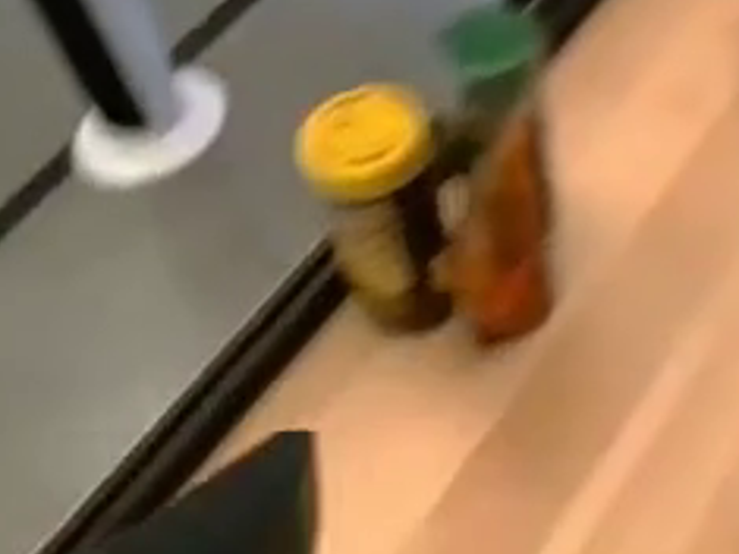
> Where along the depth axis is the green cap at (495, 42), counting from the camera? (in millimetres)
It's about 412 millimetres away.
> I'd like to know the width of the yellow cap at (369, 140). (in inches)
Around 2.2 inches, I'd say.
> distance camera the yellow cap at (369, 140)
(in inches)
15.4 inches, roughly.
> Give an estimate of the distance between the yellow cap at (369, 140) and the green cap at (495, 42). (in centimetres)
About 6.9 centimetres.
